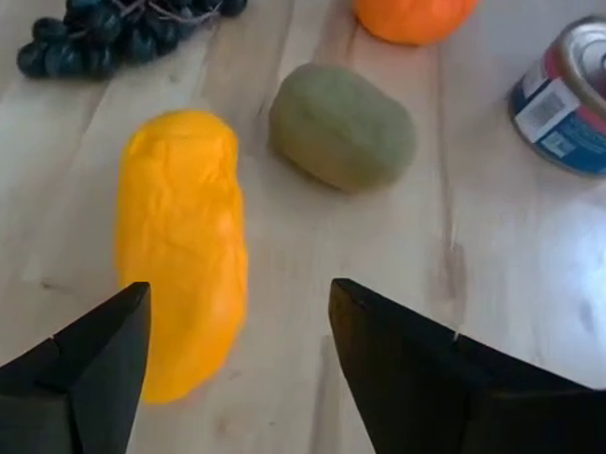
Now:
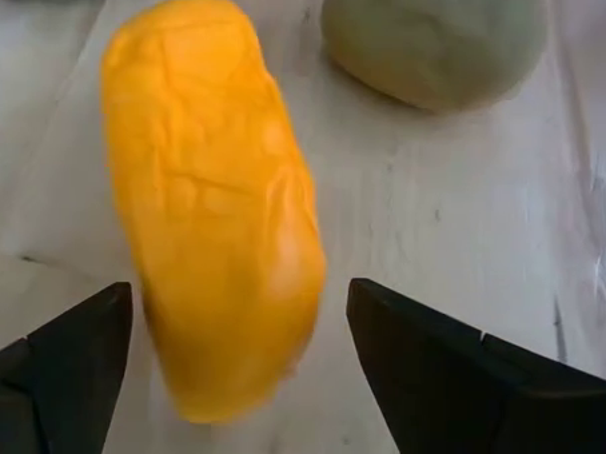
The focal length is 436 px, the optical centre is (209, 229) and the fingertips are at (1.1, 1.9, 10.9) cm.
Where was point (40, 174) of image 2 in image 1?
[55, 223]
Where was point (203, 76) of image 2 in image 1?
[189, 174]
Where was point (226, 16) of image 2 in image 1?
[213, 134]
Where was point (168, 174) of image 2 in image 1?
[153, 236]
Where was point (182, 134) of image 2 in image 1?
[167, 210]
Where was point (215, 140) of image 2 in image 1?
[187, 219]
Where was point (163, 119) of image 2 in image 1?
[157, 198]
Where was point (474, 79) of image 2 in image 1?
[369, 174]
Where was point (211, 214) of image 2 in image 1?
[176, 268]
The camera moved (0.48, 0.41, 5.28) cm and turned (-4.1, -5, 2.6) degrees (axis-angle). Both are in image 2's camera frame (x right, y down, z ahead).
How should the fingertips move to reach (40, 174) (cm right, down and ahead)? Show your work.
Same point in image 1: (55, 223)
Lens distortion: small
Corrected for the turn = (55, 223) rotated by (4.1, 5, -2.6) degrees = (95, 198)
Shift in x = 95 - 40 = 55 px
Pixels from centre = 95 - 209 = -114 px
Depth = (focal length * move right - pixels from centre * move ahead) / shift = (436 * 0.48 - (-114) * 5.28) / 55 = (209.28 - (-601.92)) / 55 = 811.2 / 55 = 14.7 cm
Right of the camera = (x - centre x) * depth / focal length = (40 - 209) * 14.7 / 436 = -5.7 cm
Down from the camera = (y - centre y) * depth / focal length = (174 - 229) * 14.7 / 436 = -1.9 cm
From the fingertips = (right, down, depth) - fingertips = (-5.7, -1.9, 14.7) - (1.1, 1.9, 10.9) = (-6.8, -3.8, 3.8) cm
Would closing now pinch that exact spot? no
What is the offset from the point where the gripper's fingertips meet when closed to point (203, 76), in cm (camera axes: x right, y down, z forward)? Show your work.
Same point in image 1: (189, 174)
Lens distortion: small
Corrected for the turn = (189, 174) rotated by (4.1, 5, -2.6) degrees = (224, 142)
Shift in y = 142 - 76 = 66 px
Pixels from centre = 142 - 229 = -87 px
Depth = (focal length * move down - pixels from centre * move ahead) / shift = (436 * 0.41 - (-87) * 5.28) / 66 = (178.76 - (-459.36)) / 66 = 638.12 / 66 = 9.7 cm
Right of the camera = (x - centre x) * depth / focal length = (203 - 209) * 9.7 / 436 = -0.1 cm
Down from the camera = (y - centre y) * depth / focal length = (76 - 229) * 9.7 / 436 = -3.4 cm
From the fingertips = (right, down, depth) - fingertips = (-0.1, -3.4, 9.7) - (1.1, 1.9, 10.9) = (-1.2, -5.3, -1.2) cm
Would closing now pinch that exact spot? no
